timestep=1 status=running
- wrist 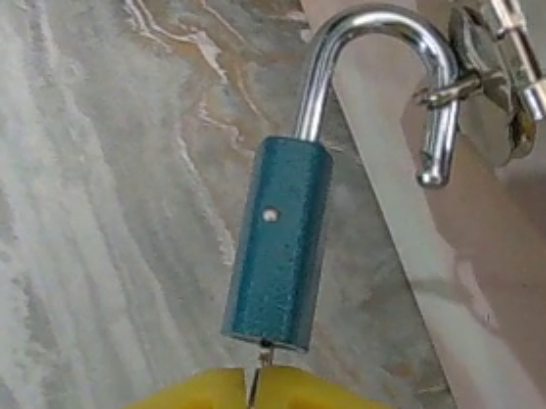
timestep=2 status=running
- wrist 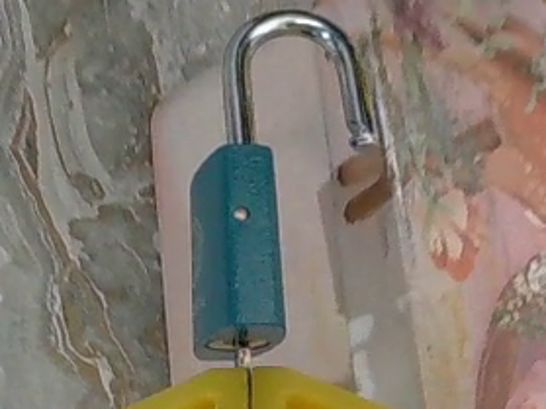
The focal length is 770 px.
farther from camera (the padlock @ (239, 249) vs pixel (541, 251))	Pixel (541, 251).
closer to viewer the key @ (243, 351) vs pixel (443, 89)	The key @ (243, 351).
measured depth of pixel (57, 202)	18.8 centimeters.
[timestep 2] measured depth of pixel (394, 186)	13.7 centimeters.
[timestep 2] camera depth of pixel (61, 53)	19.7 centimeters.
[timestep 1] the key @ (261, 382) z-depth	8.8 centimeters.
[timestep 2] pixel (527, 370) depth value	14.9 centimeters.
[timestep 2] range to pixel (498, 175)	15.7 centimeters.
